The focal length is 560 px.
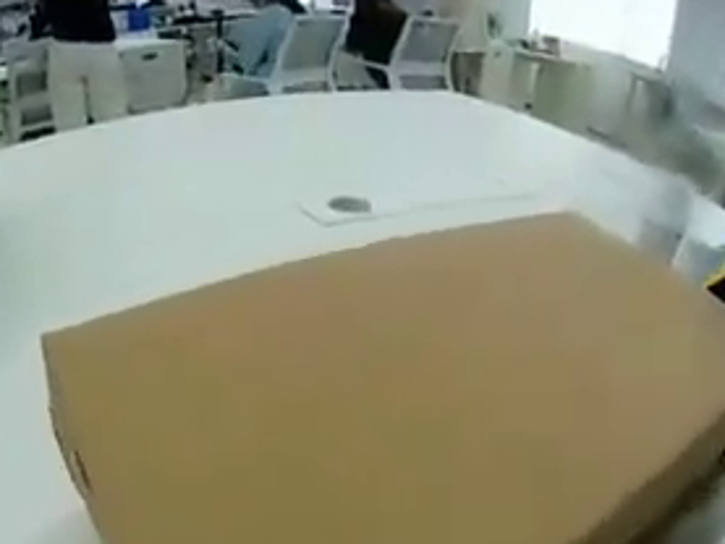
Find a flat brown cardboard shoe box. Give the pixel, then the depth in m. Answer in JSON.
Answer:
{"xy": [412, 440], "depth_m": 0.131}

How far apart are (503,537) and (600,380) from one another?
0.250 ft

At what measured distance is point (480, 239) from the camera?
23.9 cm

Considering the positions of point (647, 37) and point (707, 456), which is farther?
point (647, 37)

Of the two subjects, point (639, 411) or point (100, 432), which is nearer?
point (100, 432)

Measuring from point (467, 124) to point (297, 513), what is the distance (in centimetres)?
91.7

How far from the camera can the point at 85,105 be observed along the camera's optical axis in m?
2.396

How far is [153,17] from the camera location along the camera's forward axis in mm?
4560

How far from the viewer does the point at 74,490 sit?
218mm

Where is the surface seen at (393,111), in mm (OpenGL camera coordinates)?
(60, 294, -970)

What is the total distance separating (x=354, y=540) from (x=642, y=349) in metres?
0.140

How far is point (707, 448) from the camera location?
0.573 ft

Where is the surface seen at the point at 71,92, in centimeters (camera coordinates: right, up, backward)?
(-134.0, 96.2, -233.4)

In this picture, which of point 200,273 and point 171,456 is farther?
point 200,273

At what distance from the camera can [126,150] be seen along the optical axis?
70.3 cm

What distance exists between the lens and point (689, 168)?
220.6 cm

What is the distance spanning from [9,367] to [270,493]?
27.1 cm

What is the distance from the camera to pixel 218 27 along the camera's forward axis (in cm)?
274.6
